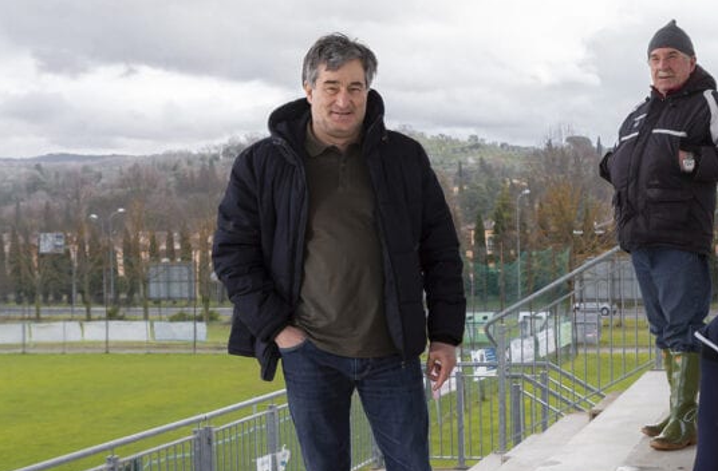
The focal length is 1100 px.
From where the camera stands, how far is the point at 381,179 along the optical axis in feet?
9.57

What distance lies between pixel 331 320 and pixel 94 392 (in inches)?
2545

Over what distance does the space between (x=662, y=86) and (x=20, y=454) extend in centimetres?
4929

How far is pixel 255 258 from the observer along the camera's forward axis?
2.97 meters

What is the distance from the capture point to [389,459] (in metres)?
2.96

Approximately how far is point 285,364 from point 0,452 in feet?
166

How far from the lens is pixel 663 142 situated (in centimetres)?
417

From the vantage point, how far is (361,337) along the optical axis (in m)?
2.87

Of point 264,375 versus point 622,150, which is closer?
point 264,375

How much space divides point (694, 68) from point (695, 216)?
0.64 m

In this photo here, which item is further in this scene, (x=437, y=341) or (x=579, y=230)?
(x=579, y=230)

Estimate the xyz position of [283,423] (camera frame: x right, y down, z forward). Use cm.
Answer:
(-79, 200, 1187)

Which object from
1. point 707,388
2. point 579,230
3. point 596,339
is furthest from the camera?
point 579,230

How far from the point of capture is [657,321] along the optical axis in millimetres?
4318

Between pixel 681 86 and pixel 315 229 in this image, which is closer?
pixel 315 229

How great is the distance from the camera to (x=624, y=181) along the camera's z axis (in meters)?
4.27

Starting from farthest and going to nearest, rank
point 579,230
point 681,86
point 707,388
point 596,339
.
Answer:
point 579,230, point 596,339, point 681,86, point 707,388

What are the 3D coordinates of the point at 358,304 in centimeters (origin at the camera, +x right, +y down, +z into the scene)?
(0, 18, 289)

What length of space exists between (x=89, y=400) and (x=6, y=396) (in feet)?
16.4

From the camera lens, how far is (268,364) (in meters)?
3.01

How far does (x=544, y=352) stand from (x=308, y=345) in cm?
846

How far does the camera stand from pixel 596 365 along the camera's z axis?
9512mm

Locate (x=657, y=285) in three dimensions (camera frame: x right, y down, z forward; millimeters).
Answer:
(1162, 196, 4214)
